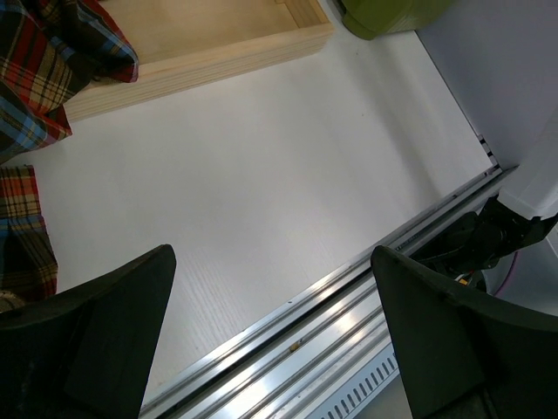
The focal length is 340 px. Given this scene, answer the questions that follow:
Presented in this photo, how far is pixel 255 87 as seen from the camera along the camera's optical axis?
0.49 metres

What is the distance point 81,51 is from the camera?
32.8 cm

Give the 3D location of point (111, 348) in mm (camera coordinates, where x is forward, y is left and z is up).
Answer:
(93, 47, -38)

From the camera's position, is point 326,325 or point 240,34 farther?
point 240,34

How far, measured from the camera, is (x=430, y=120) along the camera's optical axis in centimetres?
62.4

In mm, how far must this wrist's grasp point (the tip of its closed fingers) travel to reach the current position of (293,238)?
304

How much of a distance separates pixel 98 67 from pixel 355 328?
0.43 meters

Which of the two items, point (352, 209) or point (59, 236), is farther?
point (352, 209)

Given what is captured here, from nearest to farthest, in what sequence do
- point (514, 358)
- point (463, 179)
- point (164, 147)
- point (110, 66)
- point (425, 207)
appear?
point (514, 358) → point (110, 66) → point (164, 147) → point (425, 207) → point (463, 179)

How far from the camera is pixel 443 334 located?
0.09 meters

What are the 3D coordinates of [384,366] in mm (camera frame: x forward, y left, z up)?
(452, -139, -206)

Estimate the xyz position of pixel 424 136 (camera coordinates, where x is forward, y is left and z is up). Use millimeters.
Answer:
(606, -258, 136)

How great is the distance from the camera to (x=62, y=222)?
354mm

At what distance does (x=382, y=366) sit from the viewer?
0.45m

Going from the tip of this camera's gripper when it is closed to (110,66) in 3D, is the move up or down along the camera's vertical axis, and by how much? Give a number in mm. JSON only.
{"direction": "up", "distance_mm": 168}

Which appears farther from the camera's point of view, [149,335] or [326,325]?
[326,325]

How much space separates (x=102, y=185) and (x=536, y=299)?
0.73 m

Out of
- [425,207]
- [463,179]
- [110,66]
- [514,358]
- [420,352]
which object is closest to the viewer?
[514,358]

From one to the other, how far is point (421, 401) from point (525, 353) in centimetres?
5.4

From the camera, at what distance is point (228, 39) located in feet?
1.60

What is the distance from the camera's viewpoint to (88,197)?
36.9 centimetres

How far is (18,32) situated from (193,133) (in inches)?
7.71

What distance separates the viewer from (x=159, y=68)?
15.17 inches

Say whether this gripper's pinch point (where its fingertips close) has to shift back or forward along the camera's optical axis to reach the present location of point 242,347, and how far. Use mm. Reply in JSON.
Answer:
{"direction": "forward", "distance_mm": 242}

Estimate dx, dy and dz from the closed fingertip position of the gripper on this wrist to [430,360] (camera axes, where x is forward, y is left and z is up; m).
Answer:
(-0.052, -0.045, -0.023)

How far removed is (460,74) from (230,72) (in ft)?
1.68

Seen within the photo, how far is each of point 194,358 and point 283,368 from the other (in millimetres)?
106
